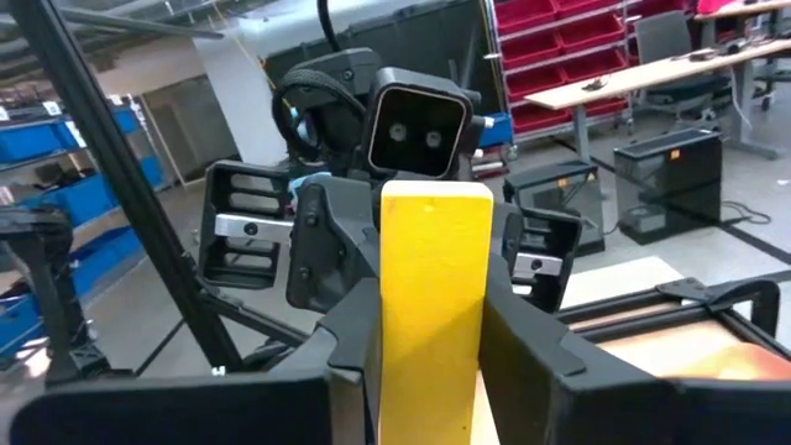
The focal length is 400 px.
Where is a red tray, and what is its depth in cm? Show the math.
Location: (597, 31)
Endpoints: (561, 41), (622, 24)
Size in the image = √((622 − 561)² + (41 − 24)²) = 63 px
Physical size ≈ 57.1 cm
Depth = focal length × physical size ÷ size in the image = 400 × 57.1 ÷ 63 = 362.5 cm
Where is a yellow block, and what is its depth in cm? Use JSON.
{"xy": [435, 211], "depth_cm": 8.3}
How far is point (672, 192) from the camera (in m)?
2.18
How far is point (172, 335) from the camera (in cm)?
266.4
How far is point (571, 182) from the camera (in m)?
2.15
